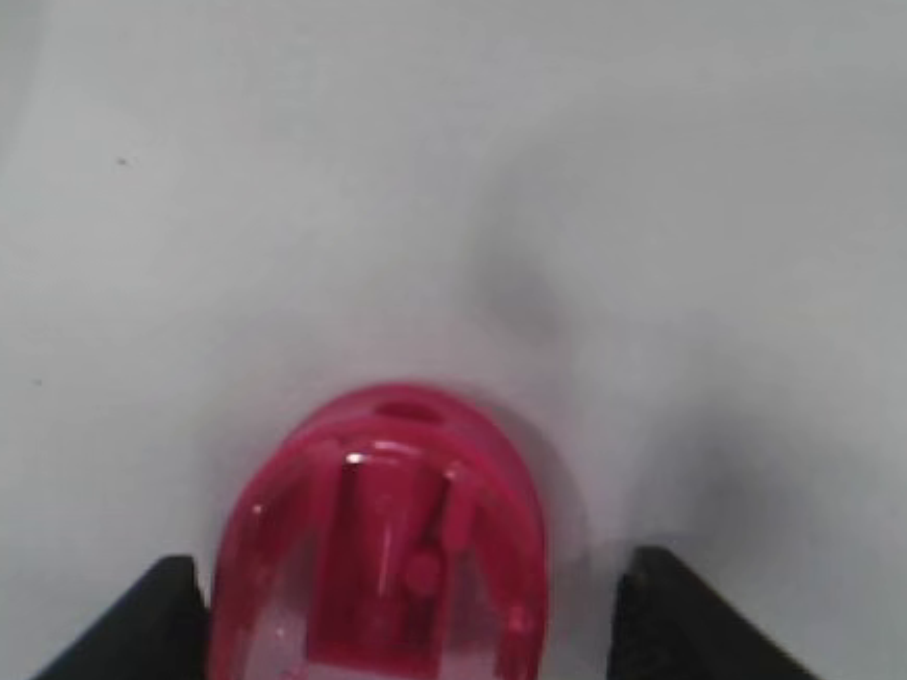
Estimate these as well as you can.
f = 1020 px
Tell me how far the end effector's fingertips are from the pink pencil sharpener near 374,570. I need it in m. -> 0.011
